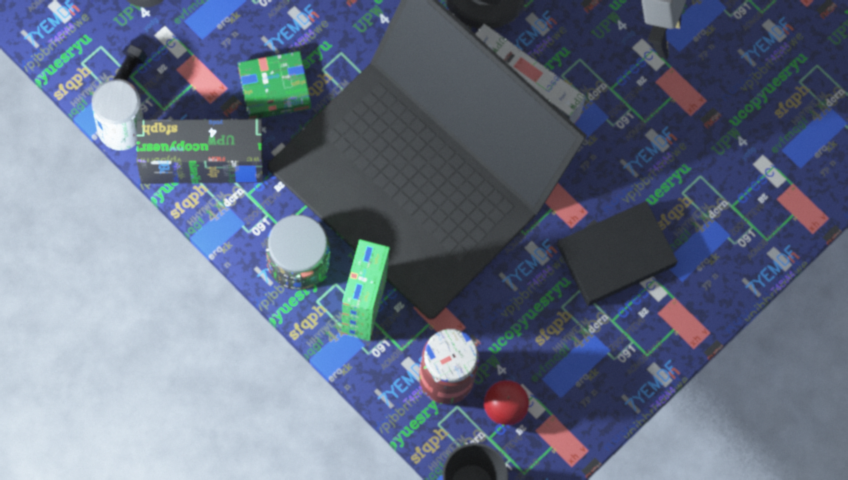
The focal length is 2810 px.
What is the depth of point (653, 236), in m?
3.948
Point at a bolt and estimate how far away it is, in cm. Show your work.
Position in the image: (130, 62)
Opposite edges: (120, 79), (138, 48)
Span in the image = √((138 - 120)² + (79 - 48)²) = 36 px
Real span ≈ 5.1 cm
Depth = focal length · real span / span in the image = 2810 · 5.1 / 36 = 398.1 cm
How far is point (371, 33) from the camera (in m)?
4.044
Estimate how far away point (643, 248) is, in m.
3.943
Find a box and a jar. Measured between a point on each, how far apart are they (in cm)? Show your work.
Box: at (617, 253), depth ≈ 393.9 cm
Jar: at (297, 252), depth ≈ 385.0 cm
Difference in the image plane ≈ 44.4 cm
Depth difference = 393.9 - 385.0 = 8.9 cm
Distance = √(difference in the image plane² + depth difference²) = √(44.4² + 8.9²) = 45.3 cm
